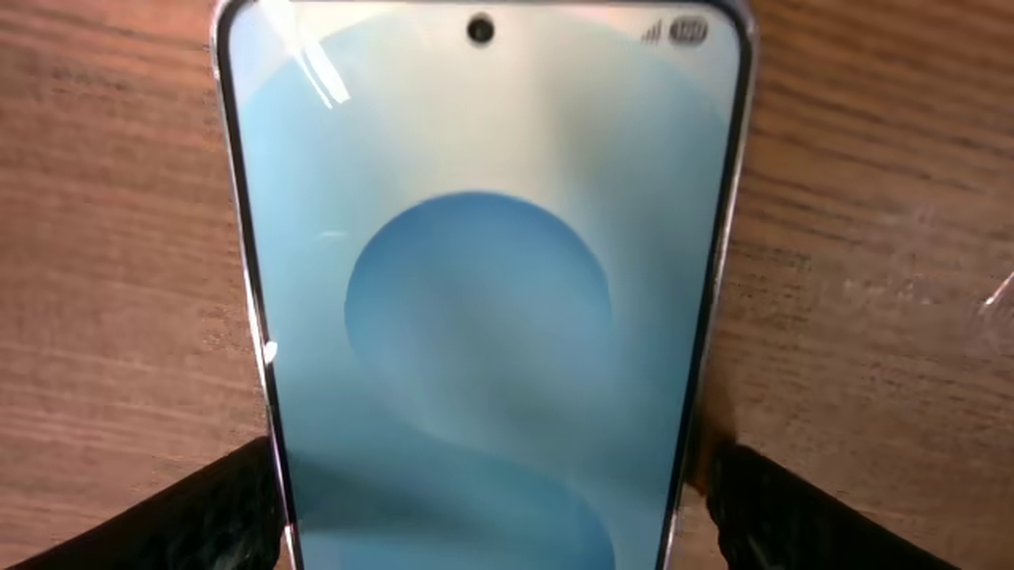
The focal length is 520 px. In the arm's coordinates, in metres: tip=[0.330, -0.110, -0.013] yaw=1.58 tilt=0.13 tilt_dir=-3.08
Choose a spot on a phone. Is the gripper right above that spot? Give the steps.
Phone: pixel (485, 268)
Spot straight below the gripper: (502, 468)
Offset right in the picture ≈ -0.003 m
Offset up in the picture ≈ 0.041 m
Picture right, in the arm's axes = (cos(yaw), sin(yaw)) = (cos(1.58), sin(1.58)) = (-0.009, 1.000)
Picture up, in the arm's axes = (-sin(yaw), cos(yaw)) = (-1.000, -0.009)
Move = offset right × picture right + offset up × picture up = -0.003 × (-0.009, 1.000) + 0.041 × (-1.000, -0.009) = (-0.041, -0.003) m
Target = tip + move = (0.330, -0.110) + (-0.041, -0.003) = (0.289, -0.113) m
Distance to move = √((-0.041)² + (-0.003)²) = 0.041 m
Lined up (within 0.02 m)? 0.041 ≥ 0.02, so no
